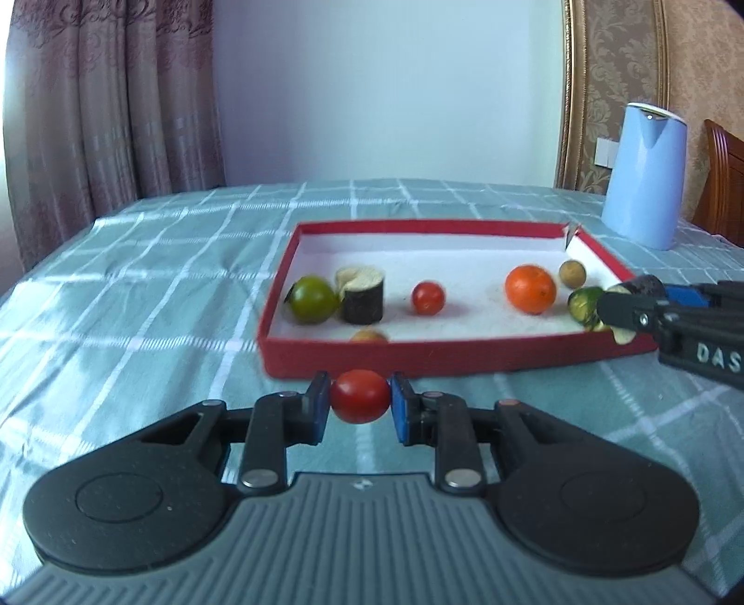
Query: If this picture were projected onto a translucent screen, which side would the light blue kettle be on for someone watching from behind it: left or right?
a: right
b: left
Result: b
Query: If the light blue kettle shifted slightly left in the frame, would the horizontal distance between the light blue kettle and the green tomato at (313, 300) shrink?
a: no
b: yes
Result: b
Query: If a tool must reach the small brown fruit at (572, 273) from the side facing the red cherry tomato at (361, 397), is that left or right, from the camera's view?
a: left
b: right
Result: a
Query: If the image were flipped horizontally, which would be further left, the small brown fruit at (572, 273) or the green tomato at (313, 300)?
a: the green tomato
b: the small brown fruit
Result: b
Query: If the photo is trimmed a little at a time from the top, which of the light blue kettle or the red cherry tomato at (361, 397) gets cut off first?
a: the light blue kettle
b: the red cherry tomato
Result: a
